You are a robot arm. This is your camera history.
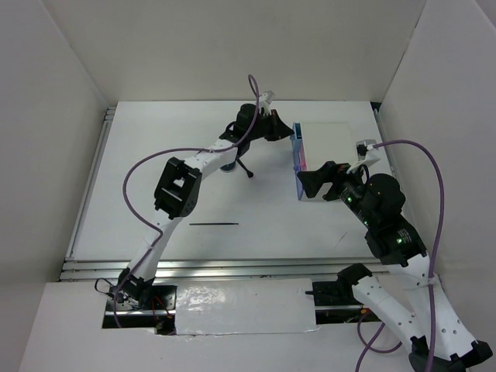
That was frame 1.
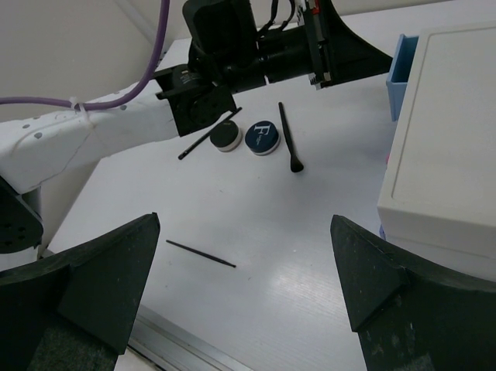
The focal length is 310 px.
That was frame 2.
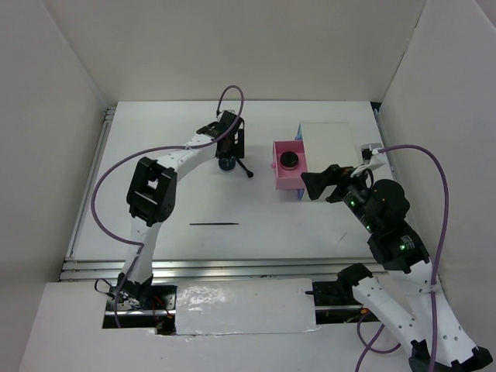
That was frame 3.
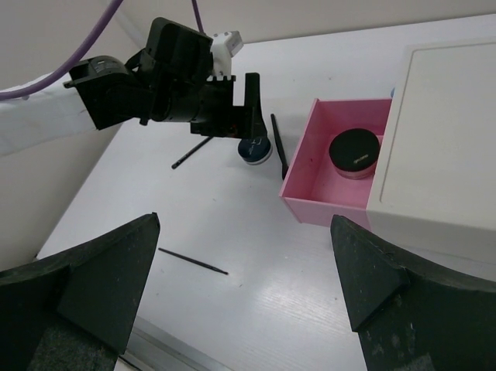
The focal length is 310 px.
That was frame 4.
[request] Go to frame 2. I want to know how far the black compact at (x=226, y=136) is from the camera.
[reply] About 60.7 centimetres.
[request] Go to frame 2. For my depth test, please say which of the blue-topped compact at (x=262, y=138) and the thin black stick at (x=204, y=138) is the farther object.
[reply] Farther: the thin black stick
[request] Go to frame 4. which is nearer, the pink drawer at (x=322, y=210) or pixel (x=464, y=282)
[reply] Pixel (x=464, y=282), I think.
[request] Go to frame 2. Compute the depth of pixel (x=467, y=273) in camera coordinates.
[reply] About 35.2 centimetres from the camera.
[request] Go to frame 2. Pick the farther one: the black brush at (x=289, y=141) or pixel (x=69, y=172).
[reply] The more distant is pixel (x=69, y=172).
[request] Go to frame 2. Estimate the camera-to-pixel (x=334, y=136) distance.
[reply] Roughly 52.0 centimetres from the viewpoint.
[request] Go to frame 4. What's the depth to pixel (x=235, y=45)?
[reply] Roughly 44.6 centimetres.
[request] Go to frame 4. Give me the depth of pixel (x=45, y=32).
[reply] It's about 73.3 centimetres away.
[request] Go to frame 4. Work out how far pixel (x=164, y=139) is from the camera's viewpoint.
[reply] About 74.6 centimetres.
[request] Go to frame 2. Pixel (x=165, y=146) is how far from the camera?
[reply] That's 71.5 centimetres.
